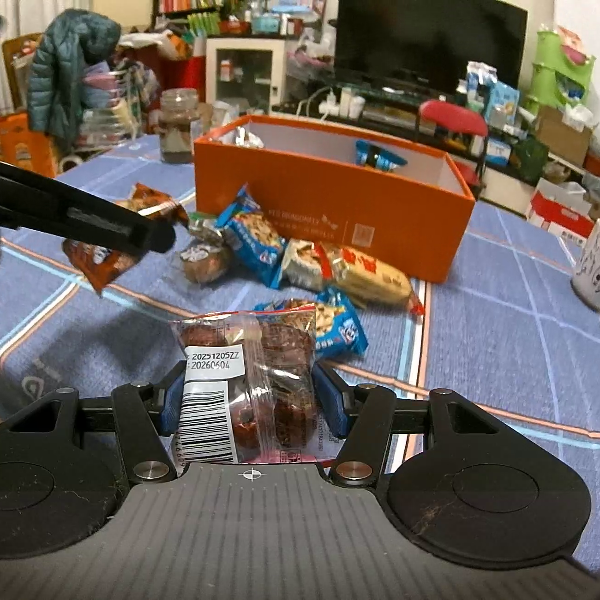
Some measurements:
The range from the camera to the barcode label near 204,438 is 11 centimeters.
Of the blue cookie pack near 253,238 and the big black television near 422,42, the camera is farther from the big black television.
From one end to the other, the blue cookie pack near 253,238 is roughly 8 centimeters.
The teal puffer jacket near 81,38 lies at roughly 104 centimeters from the camera.
